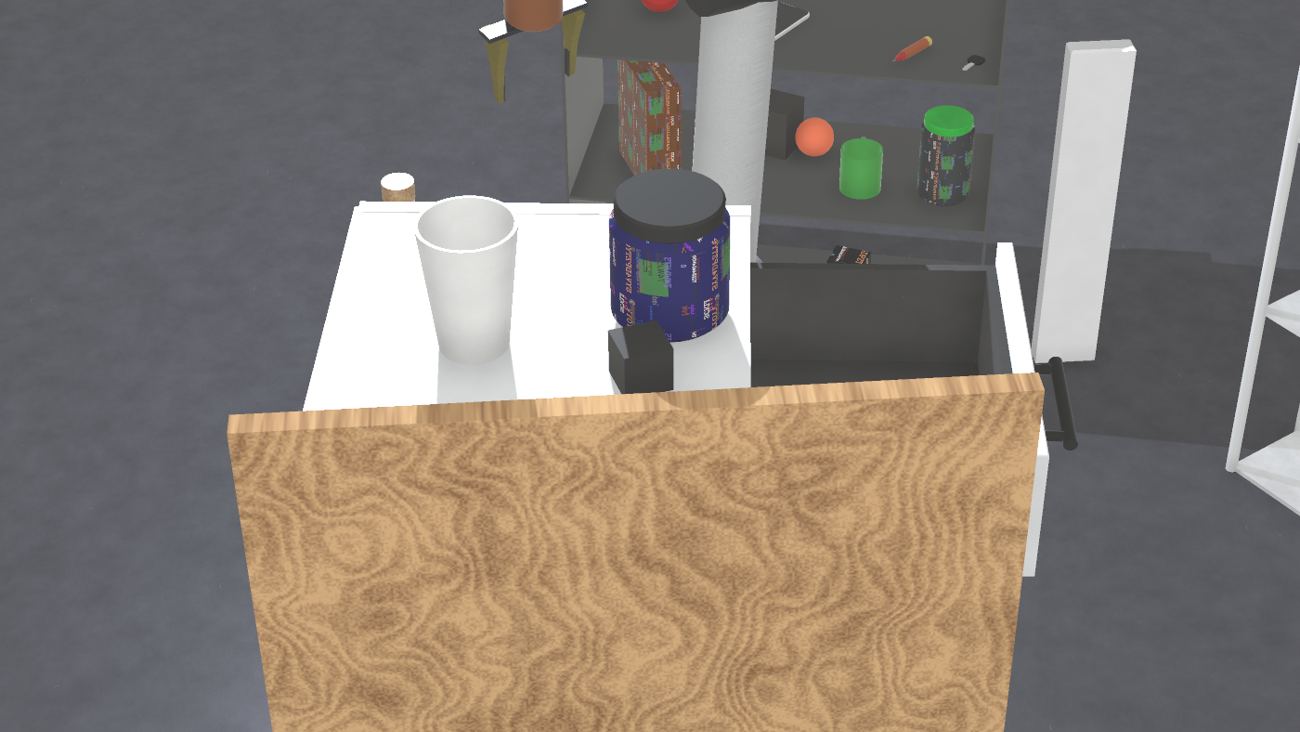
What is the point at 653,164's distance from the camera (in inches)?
148.87

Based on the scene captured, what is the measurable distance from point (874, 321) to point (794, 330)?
6.5cm

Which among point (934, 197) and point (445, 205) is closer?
point (445, 205)

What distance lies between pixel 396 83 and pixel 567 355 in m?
3.138

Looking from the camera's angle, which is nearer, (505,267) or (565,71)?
(505,267)

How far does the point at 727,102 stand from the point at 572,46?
0.552 metres

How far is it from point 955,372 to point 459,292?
0.461 metres

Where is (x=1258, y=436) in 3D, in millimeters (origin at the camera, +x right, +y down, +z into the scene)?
(1005, 116, 3737)

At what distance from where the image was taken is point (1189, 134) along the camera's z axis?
451.0cm

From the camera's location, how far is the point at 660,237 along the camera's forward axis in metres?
1.608

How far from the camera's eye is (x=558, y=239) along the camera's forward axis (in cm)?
177.7

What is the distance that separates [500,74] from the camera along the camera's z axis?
8.273 feet

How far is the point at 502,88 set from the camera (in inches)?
99.99

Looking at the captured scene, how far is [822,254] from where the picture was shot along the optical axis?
13.681ft

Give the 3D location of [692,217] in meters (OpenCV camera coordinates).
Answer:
(0.030, -0.106, 1.613)

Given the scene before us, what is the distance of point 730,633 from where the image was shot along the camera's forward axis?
1623 mm

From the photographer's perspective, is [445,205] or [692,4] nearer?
[445,205]
